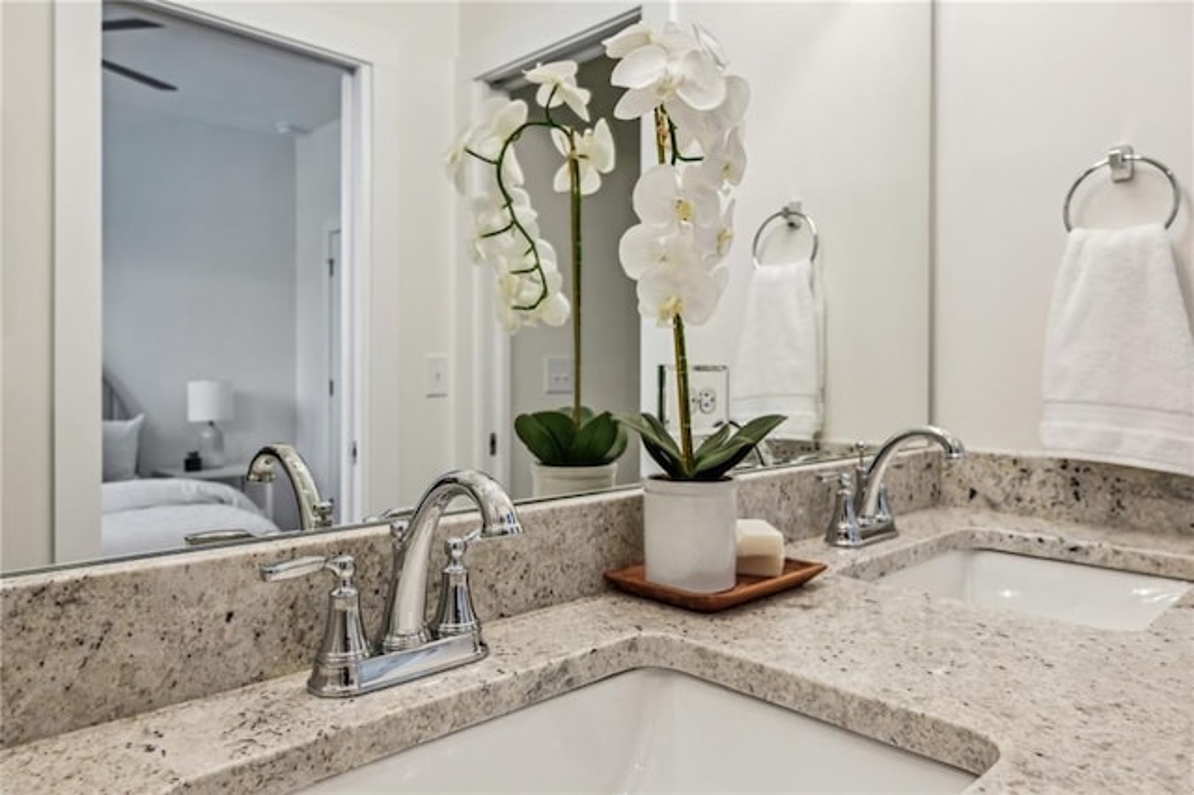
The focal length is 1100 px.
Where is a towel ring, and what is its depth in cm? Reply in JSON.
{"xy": [1124, 174], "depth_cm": 156.5}
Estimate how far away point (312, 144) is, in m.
1.018
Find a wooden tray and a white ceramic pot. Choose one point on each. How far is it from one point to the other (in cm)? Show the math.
Wooden tray: at (715, 599), depth ≈ 112.2 cm
White ceramic pot: at (691, 534), depth ≈ 114.2 cm
Gap in the image plane ≈ 6.8 cm
Depth gap = 114.2 - 112.2 = 2.0 cm
Distance = √(gap in the image plane² + depth gap²) = √(6.8² + 2.0²) = 7.1 cm
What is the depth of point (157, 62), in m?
0.949
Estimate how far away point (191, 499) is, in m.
0.956
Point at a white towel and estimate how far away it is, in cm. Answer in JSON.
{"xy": [1120, 353], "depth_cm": 152.9}
